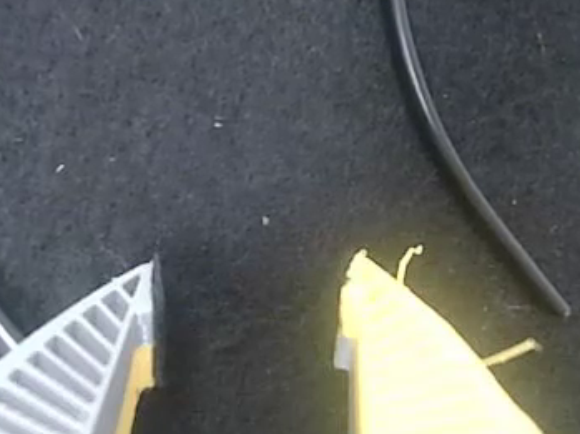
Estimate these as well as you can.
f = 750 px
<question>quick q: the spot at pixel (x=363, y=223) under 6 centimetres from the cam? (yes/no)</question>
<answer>No</answer>
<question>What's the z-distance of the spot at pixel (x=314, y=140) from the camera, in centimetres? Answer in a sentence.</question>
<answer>Measured from the camera, the spot at pixel (x=314, y=140) is 13.8 centimetres away.</answer>
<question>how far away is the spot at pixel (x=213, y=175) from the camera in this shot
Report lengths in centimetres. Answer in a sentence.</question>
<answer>In this image, the depth of the spot at pixel (x=213, y=175) is roughly 13.4 centimetres.</answer>
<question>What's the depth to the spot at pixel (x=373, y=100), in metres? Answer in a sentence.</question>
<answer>From the viewpoint of this photo, the spot at pixel (x=373, y=100) is 0.141 metres away.</answer>
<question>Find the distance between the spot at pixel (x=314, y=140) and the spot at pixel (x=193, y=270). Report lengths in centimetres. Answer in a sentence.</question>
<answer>Measured in 3D, the distance from the spot at pixel (x=314, y=140) to the spot at pixel (x=193, y=270) is 3.2 centimetres.</answer>
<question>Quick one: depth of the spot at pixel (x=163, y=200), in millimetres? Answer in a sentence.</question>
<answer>The z-distance from the camera to the spot at pixel (x=163, y=200) is 132 millimetres.</answer>
